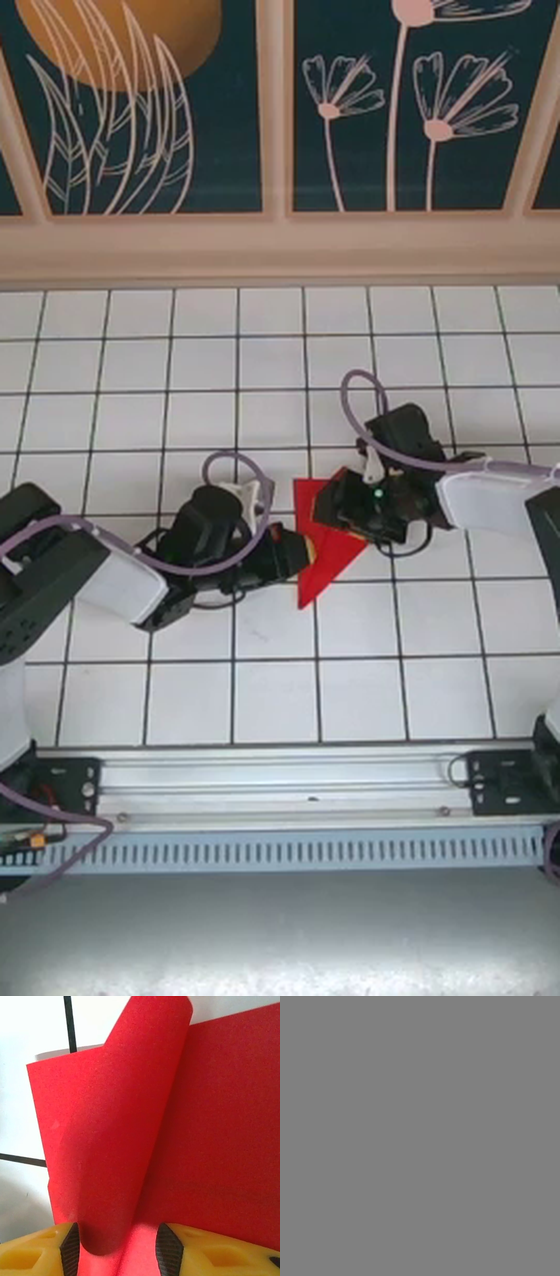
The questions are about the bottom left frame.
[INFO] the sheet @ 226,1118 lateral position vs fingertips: 0.03 m to the right
